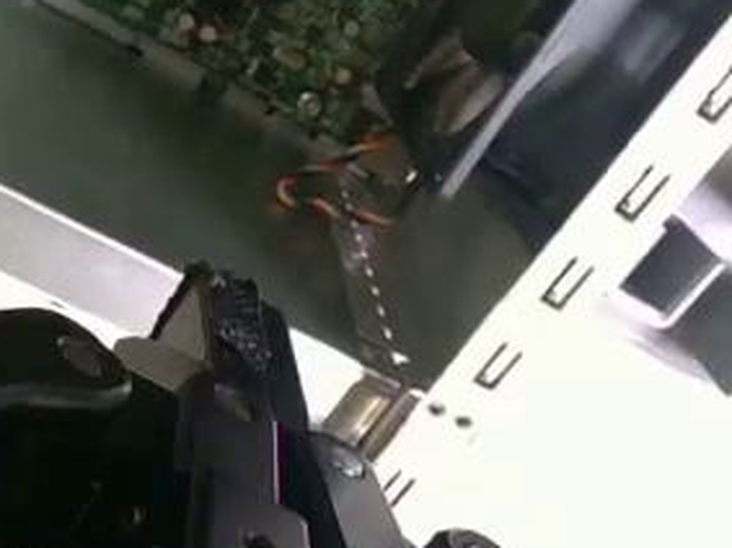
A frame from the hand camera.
Work out how far the spot at (231, 164) is from the camera's viewpoint. I need it in millimetres. Answer in JSON.
=> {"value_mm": 303}
Check whether the distance from the camera to the spot at (622, 445) is below 600 millimeters. Answer in JSON.
=> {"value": true}
At what distance from the camera does the spot at (37, 520) appear in millimetres? Answer in JSON.
=> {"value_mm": 102}
For the spot at (650, 404) and the spot at (585, 109), whose distance to the camera is larger? Answer in JSON.
=> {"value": "spot at (650, 404)"}
